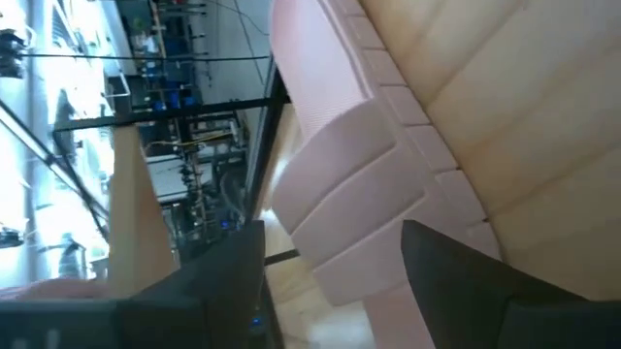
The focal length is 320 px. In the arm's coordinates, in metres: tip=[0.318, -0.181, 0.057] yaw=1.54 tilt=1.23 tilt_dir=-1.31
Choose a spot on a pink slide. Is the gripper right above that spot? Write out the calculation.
Pink slide: pixel (372, 175)
Spot straight below the gripper: (448, 199)
Offset right in the image ~ -0.021 m
Offset up in the image ~ 0.003 m
Image right, in the arm's axes = (cos(yaw), sin(yaw)) = (cos(1.54), sin(1.54)) = (0.031, 1.000)
Image up, in the arm's axes = (-sin(yaw), cos(yaw)) = (-1.000, 0.031)
Move = offset right * image right + offset up * image up = -0.021 * (0.031, 1.000) + 0.003 * (-1.000, 0.031) = (-0.004, -0.021) m
Goal = tip + move = (0.318, -0.181) + (-0.004, -0.021) = (0.314, -0.202) m
Distance to move = sqrt((-0.004)**2 + (-0.021)**2) = 0.021 m
Lined up (within 0.02 m)? 0.021 >= 0.02, so no
